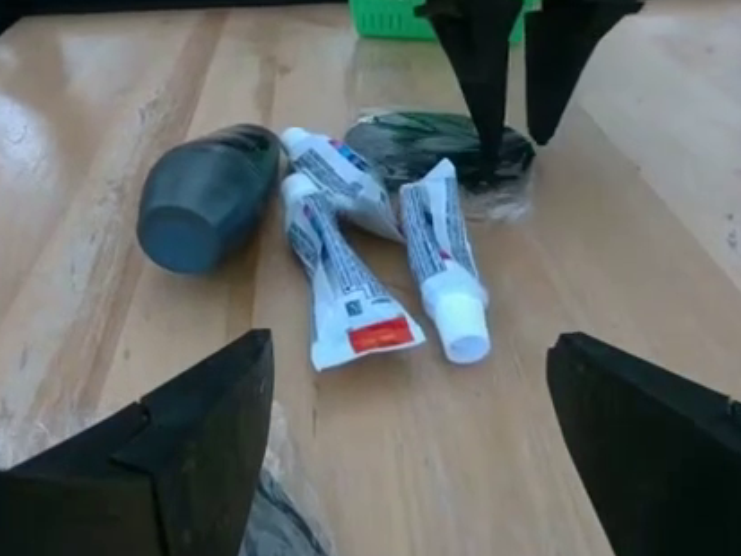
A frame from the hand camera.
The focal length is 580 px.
Determine if the end effector, advanced 0.06 m along its pointing direction, would still be short of the dark little bottle.
a: No b: Yes
b
Need depth of the green tray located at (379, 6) from the camera.
a: 0.421 m b: 0.679 m
a
In the gripper's own frame, what is the left/right and up/down move toward the dark little bottle?
a: left 0.063 m / up 0.003 m b: right 0.063 m / up 0.003 m
a
wrist cam: the green tray above or below the jaws' center line, how far
a: up 0.076 m b: down 0.076 m
a
